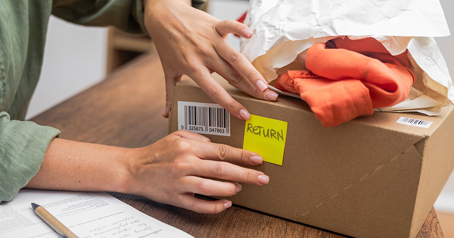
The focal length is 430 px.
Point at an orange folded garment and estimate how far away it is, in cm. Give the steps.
Position in the image: (350, 79)
Opposite edges: (275, 86), (412, 74)
Size in pixels = √((412 − 275)² + (86 − 74)²) = 138 px
Physical size ≈ 16.3 cm
Depth = focal length × physical size ÷ size in pixels = 430 × 16.3 ÷ 138 = 50.8 cm
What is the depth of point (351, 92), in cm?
49.9
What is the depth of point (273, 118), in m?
0.572
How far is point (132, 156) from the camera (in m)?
0.625
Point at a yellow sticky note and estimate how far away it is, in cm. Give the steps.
Position in the image: (265, 138)
Opposite edges: (250, 118), (282, 164)
Size in pixels = √((282 − 250)² + (164 − 118)²) = 56 px
Physical size ≈ 7.7 cm
Depth = focal length × physical size ÷ size in pixels = 430 × 7.7 ÷ 56 = 59.1 cm
